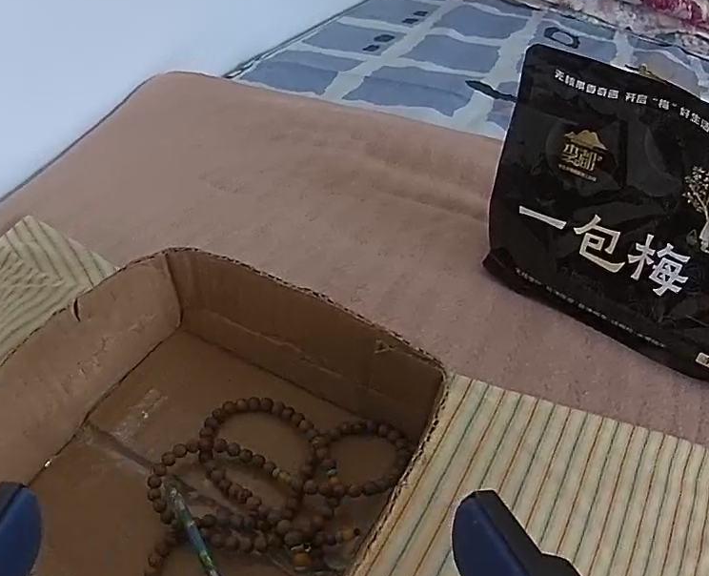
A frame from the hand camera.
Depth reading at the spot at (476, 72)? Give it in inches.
26.4 inches.
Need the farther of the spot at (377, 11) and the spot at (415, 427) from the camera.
The spot at (377, 11).
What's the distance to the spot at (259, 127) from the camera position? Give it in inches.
20.4 inches.
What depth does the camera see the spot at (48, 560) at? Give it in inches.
8.6 inches.
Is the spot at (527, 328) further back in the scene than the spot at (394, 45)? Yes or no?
No.
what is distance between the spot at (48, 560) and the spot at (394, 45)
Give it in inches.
28.9 inches.
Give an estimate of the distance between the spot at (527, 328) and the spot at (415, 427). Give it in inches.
4.6 inches.
